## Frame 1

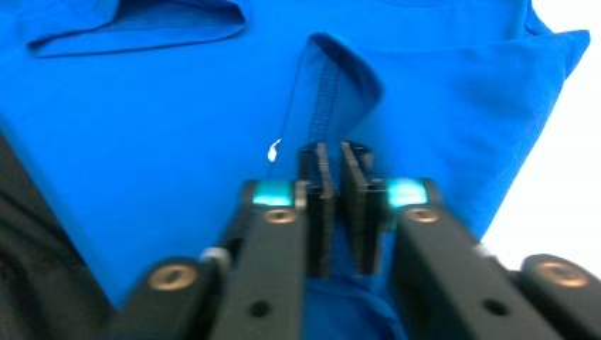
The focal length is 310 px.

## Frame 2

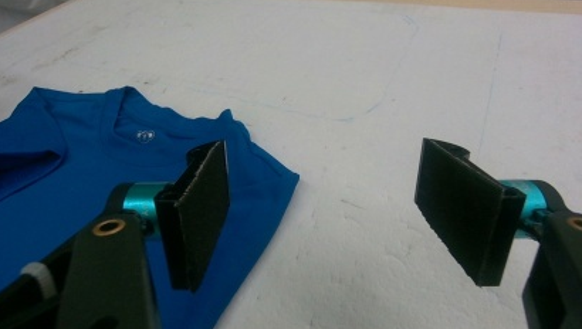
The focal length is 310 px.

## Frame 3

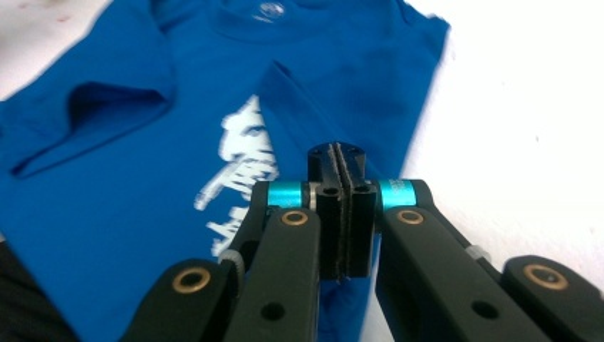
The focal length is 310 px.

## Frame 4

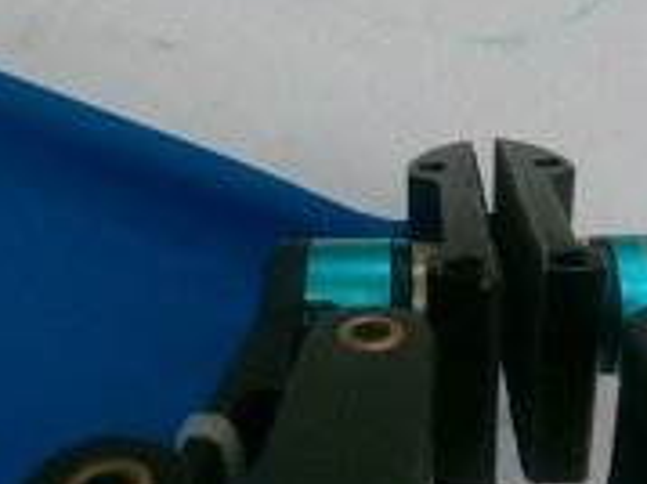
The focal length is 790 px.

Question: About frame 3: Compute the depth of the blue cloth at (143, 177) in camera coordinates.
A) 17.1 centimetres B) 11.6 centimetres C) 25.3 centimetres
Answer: A

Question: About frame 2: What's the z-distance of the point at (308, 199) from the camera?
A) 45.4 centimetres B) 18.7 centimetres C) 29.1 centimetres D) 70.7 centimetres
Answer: B

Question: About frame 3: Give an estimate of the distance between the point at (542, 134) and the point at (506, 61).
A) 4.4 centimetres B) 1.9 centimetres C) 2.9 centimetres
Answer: A

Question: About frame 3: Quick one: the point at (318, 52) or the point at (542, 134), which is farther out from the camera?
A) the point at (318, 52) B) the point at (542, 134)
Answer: A

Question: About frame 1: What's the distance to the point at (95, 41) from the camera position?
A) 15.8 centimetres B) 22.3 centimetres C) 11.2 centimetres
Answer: A

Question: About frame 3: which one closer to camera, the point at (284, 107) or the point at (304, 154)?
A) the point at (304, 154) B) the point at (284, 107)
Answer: A

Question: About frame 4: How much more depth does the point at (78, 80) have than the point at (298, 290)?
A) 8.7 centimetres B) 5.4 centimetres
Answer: A

